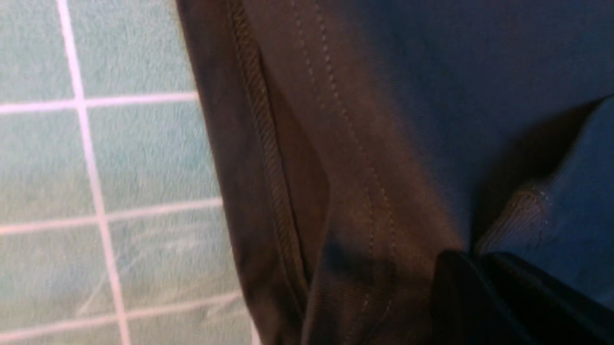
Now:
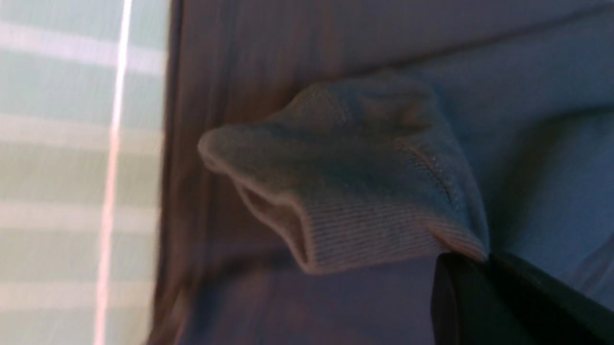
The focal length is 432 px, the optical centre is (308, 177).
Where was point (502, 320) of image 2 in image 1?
on the gripper
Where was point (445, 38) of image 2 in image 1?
out of view
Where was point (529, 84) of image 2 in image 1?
out of view
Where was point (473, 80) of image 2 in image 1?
out of view
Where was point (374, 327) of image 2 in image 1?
out of view
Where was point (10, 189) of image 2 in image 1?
out of view
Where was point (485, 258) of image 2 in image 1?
on the gripper
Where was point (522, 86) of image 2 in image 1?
out of view
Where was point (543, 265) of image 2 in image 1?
out of view
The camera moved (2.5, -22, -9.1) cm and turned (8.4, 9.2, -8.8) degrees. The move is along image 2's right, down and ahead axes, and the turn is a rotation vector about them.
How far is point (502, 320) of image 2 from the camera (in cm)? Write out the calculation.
Match in image 1: it moves with the camera, so can't triangulate
Depth by eye ≈ 8.7 cm
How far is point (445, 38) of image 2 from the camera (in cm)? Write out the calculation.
Match in image 1: out of view, so can't triangulate
Depth by eye ≈ 24.2 cm
